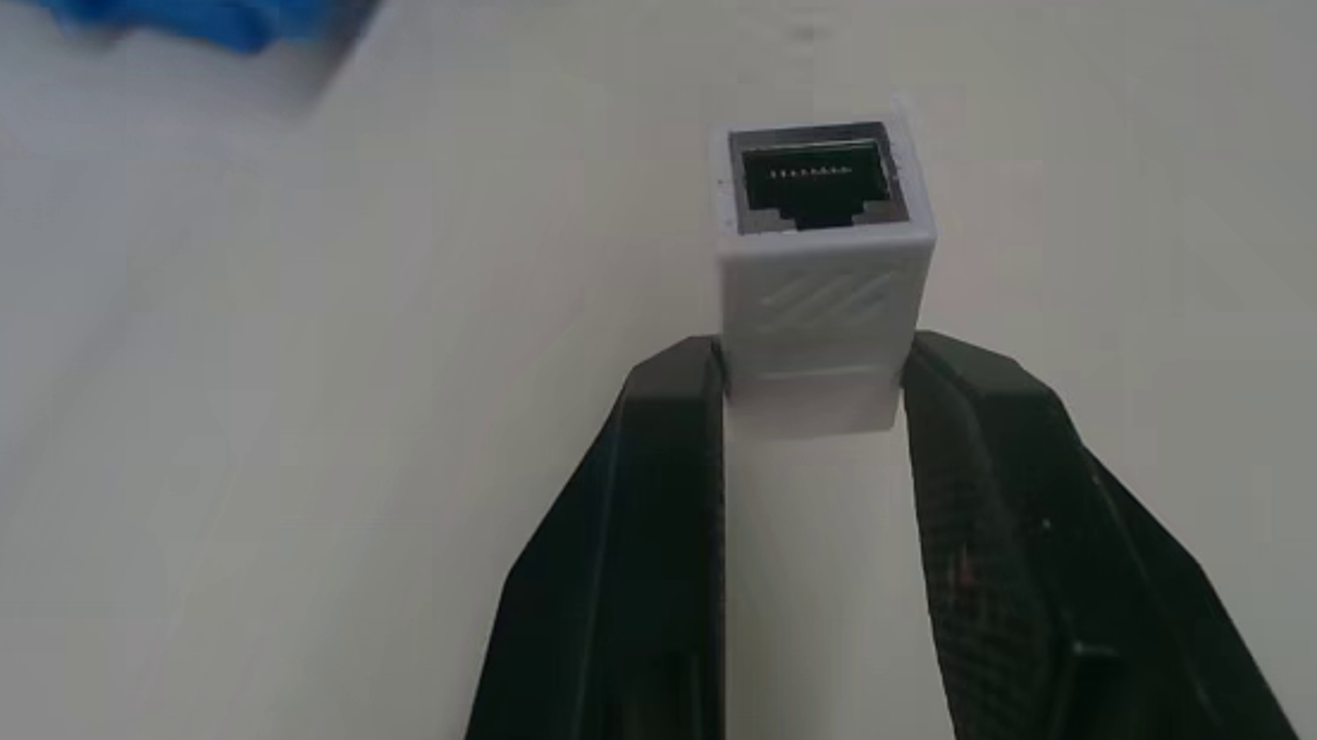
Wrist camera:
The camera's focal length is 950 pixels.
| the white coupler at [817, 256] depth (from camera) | 0.083 metres. |
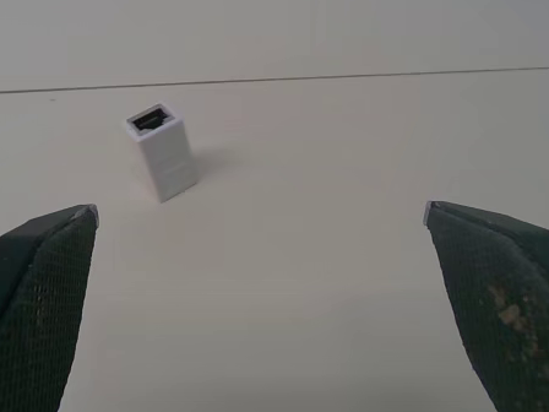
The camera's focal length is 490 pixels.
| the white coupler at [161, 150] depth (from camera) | 0.193 metres. |
